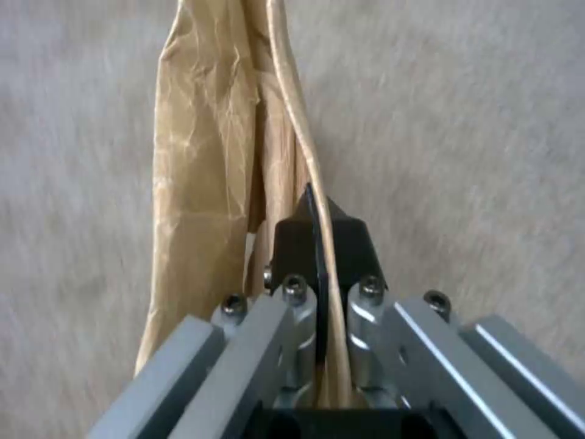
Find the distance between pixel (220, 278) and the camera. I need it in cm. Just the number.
13.5
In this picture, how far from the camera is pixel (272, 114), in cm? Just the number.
15.6
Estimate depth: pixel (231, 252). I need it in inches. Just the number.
5.5
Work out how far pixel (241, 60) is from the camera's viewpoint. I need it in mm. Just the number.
148
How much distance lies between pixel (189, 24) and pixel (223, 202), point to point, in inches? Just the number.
2.5
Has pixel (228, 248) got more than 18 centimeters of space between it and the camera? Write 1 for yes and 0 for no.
0
